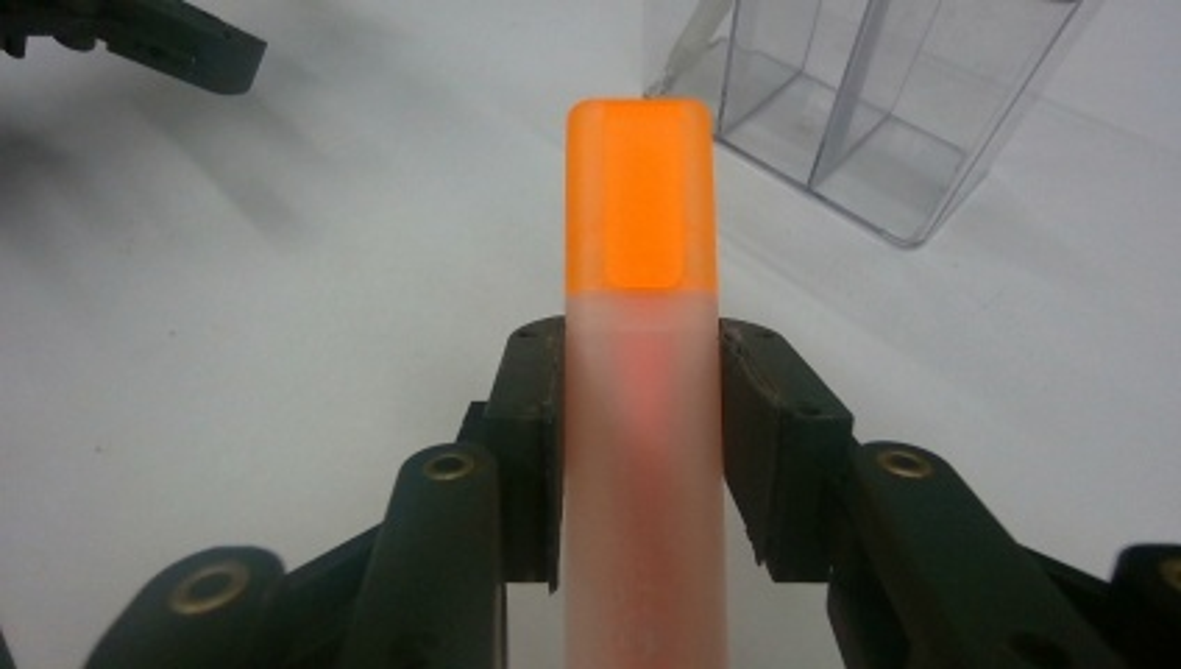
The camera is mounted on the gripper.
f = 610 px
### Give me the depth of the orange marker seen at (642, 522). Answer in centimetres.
The camera is 8.5 cm from the orange marker seen at (642, 522).

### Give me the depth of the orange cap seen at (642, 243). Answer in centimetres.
The camera is 9.3 cm from the orange cap seen at (642, 243).

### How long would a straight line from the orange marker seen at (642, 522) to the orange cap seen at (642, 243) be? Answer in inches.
My estimate is 1.6 in.

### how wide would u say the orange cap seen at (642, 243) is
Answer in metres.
Around 0.023 m across.

